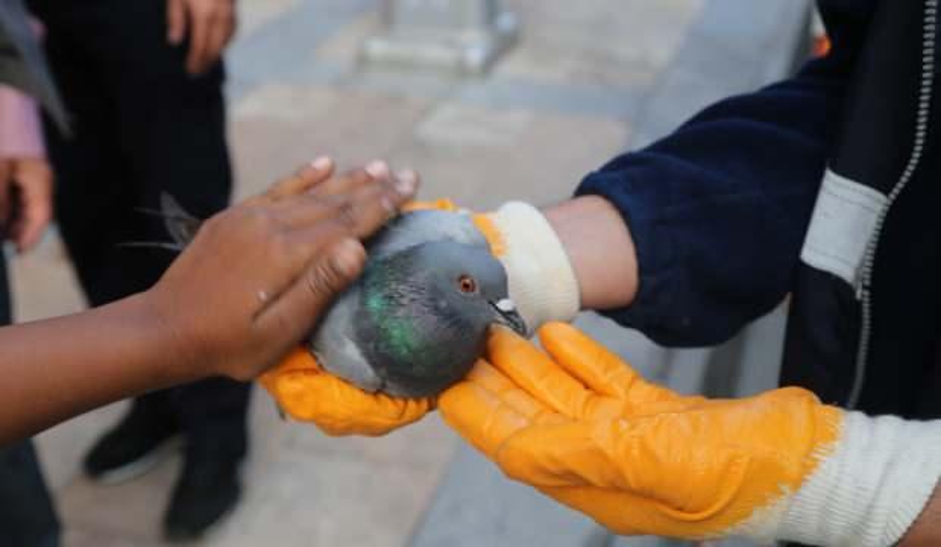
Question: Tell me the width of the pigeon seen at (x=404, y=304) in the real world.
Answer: I'd estimate 0.12 meters.

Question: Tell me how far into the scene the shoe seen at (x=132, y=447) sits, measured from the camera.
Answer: The camera is 1.67 meters from the shoe seen at (x=132, y=447).

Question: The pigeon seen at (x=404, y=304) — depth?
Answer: I'd say 0.97 meters.

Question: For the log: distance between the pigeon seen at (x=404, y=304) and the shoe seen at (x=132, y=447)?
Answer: Roughly 0.80 meters.

